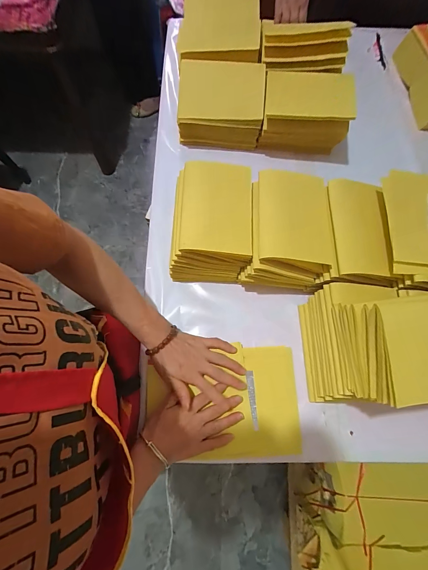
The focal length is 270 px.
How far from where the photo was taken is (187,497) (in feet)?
3.84

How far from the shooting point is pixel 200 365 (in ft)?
1.37

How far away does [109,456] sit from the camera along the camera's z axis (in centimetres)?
23.8

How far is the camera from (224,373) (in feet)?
1.39

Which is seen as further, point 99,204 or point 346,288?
point 99,204

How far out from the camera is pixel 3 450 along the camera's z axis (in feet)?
0.50

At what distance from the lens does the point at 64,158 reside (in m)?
1.67

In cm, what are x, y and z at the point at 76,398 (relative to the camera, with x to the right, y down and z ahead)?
(-9.9, 8.2, 19.5)

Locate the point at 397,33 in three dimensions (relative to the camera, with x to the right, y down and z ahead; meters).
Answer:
(0.480, -0.659, 0.709)

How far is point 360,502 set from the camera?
79.2 cm

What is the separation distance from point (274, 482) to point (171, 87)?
4.818 feet

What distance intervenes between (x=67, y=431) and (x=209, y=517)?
130.9cm

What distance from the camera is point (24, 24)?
0.91 m

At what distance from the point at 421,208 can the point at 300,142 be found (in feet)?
0.86

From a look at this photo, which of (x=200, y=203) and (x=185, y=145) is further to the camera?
(x=185, y=145)

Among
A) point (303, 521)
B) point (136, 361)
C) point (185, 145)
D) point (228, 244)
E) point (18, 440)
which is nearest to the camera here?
point (18, 440)

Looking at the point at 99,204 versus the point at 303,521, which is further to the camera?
the point at 99,204

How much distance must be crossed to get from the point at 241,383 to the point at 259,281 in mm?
168

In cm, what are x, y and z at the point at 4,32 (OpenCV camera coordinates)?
(-71.5, -86.2, 92.3)

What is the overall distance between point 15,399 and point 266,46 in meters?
0.67

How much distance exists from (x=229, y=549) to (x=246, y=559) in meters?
0.08

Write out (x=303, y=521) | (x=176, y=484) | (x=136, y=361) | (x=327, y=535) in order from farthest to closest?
(x=176, y=484) → (x=303, y=521) → (x=327, y=535) → (x=136, y=361)

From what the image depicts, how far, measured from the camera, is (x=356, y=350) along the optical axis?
0.35 m
